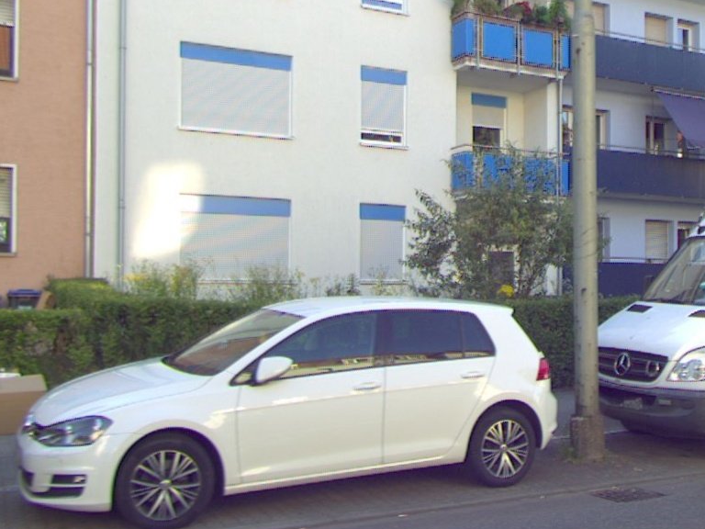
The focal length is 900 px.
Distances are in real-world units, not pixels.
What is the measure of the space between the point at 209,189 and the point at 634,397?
1172 centimetres

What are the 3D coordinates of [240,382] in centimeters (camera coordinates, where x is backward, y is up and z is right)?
(-639, -78, -75)

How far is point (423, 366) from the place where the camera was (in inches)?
272

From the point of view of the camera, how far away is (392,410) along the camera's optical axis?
22.2 ft

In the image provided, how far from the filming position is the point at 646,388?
8.21 meters

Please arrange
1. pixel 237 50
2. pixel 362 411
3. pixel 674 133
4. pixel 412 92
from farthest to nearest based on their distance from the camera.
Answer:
pixel 674 133 → pixel 412 92 → pixel 237 50 → pixel 362 411

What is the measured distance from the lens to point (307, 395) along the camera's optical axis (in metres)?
6.53

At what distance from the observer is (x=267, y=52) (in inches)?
741

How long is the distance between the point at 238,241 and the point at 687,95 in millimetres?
12762

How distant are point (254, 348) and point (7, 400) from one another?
13.7 feet

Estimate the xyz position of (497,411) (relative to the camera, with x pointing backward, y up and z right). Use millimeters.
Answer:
(-7147, -1136, 1171)

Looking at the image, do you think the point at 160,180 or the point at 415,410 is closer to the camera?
the point at 415,410

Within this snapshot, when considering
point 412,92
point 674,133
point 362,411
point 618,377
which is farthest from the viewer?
point 674,133

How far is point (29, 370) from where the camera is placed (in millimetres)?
9644

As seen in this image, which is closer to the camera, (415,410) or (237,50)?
(415,410)

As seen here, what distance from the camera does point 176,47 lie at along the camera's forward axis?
18.1 metres

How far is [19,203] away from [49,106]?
1783mm

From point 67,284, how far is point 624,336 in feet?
27.0

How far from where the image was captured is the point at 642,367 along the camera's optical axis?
8.18m

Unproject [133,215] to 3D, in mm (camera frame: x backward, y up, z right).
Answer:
(-17723, 885, -4059)

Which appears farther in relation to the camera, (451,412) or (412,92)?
(412,92)

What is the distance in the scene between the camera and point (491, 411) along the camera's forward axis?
7.14 meters

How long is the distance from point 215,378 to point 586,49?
4487 millimetres
